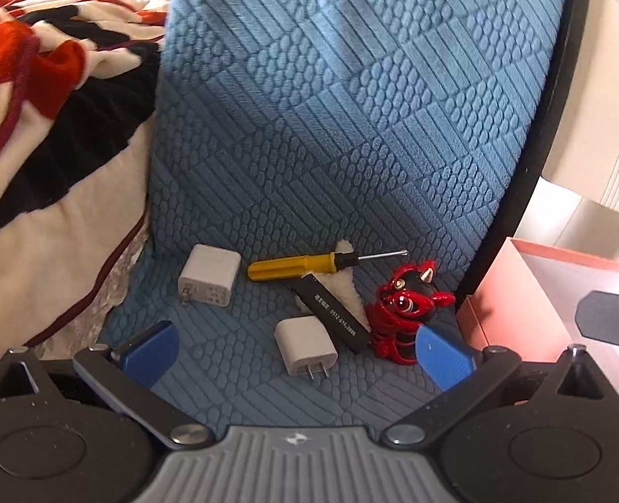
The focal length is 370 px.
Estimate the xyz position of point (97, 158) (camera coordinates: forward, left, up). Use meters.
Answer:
(0.243, 0.164, 0.072)

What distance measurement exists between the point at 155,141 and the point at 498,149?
32.6cm

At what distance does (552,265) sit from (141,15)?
66.0 centimetres

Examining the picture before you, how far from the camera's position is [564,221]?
760 millimetres

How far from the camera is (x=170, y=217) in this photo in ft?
1.133

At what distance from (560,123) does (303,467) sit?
15.14 inches

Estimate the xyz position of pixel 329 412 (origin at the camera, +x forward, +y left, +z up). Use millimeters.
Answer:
(278, -17, -132)

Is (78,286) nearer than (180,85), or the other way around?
(78,286)

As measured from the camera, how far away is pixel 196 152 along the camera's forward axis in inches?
12.45

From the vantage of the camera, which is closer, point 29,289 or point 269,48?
point 29,289

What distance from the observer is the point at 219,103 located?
0.973ft

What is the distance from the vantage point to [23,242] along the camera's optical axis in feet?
0.529

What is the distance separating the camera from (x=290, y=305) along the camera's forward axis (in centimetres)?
36.2

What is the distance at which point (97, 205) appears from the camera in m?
0.240

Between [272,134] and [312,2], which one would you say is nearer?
[312,2]

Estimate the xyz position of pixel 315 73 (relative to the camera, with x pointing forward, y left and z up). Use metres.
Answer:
(0.285, -0.006, 0.152)

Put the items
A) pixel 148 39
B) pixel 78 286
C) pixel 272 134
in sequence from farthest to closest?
pixel 148 39 > pixel 272 134 > pixel 78 286

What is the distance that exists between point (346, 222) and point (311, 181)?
0.057 metres

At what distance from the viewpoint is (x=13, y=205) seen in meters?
0.160

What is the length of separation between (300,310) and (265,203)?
0.111m

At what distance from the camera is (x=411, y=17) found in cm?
25.6

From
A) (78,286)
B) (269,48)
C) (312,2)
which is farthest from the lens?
(269,48)

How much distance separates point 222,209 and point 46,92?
0.662 feet
